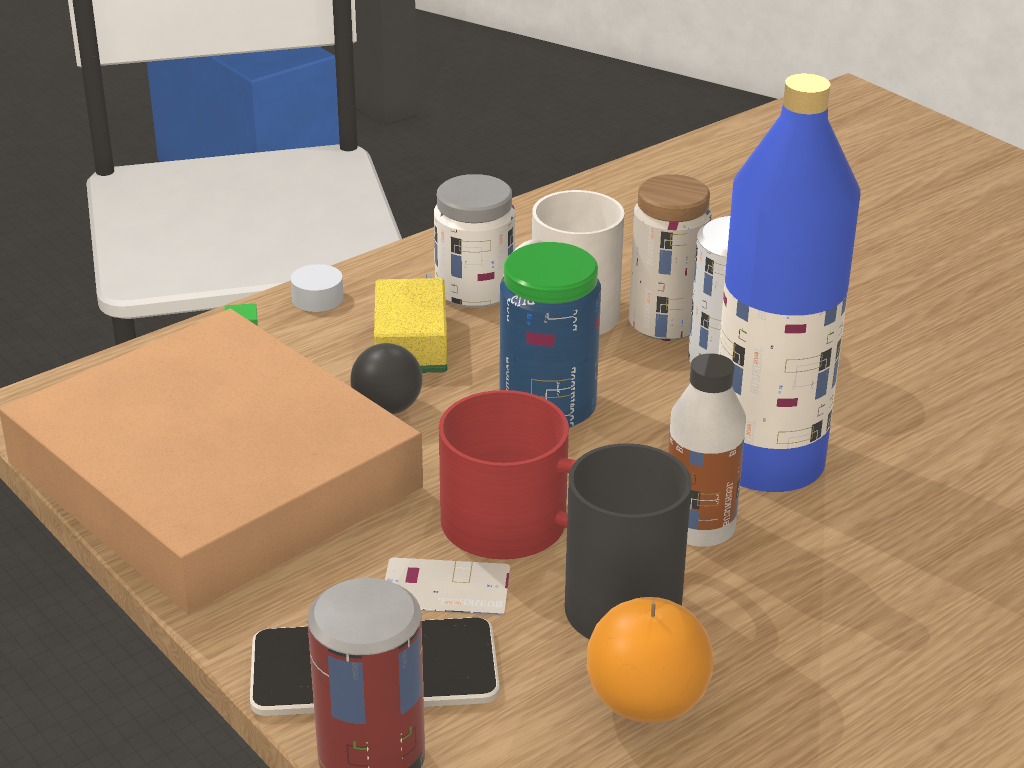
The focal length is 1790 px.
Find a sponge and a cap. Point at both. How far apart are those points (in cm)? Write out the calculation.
Sponge: pixel (413, 319), depth ≈ 146.5 cm
Cap: pixel (317, 288), depth ≈ 153.6 cm
Gap in the image plane ≈ 9.1 cm
Depth gap = 153.6 - 146.5 = 7.1 cm
Total distance = sqrt(gap in the image plane^2 + depth gap^2) = sqrt(9.1^2 + 7.1^2) = 11.5 cm
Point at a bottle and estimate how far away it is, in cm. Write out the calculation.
Pixel: (710, 447)
Edges: (669, 446), (742, 452)
Size in pixels = sqrt((742 - 669)^2 + (452 - 446)^2) = 73 px
Actual size ≈ 5.1 cm
Depth = focal length * actual size / size in pixels = 1790 * 5.1 / 73 = 125.1 cm
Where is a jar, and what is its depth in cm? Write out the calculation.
Pixel: (473, 238)
Edges: (474, 174), (474, 307)
Size in pixels = 307 - 174 = 133 px
Actual size ≈ 11.4 cm
Depth = focal length * actual size / size in pixels = 1790 * 11.4 / 133 = 153.4 cm
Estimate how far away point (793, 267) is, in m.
1.230
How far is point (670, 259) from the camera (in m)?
1.460
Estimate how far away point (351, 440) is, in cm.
130.2
